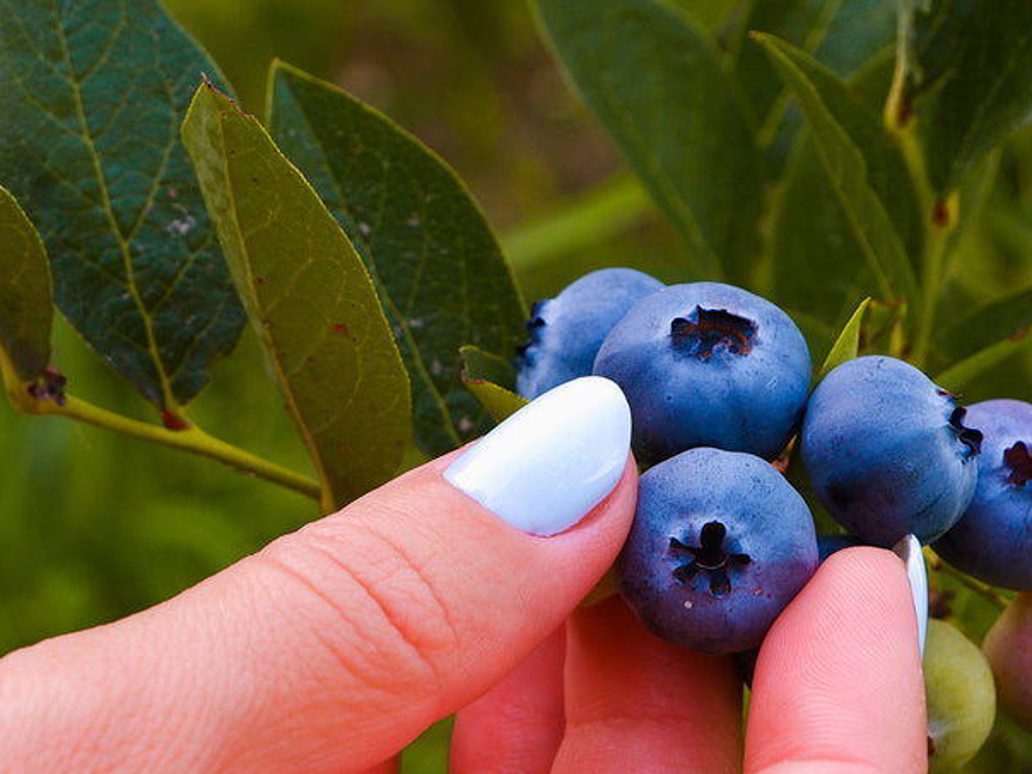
Which is nearer to the camera, would you say: the blueberry at pixel x=708, y=371 or the leaf stem at pixel x=173, y=438?
Answer:
The blueberry, I think.
The blueberry at pixel x=708, y=371 and the blueberry cluster at pixel x=861, y=477: distance, in mm?
Answer:
Somewhere around 14 millimetres.
Judging from the image, how far is the green leaf at pixel x=304, y=301 from the leaf stem at pixel x=173, y=438, in mm?
Answer:
Around 29 millimetres, point to point.
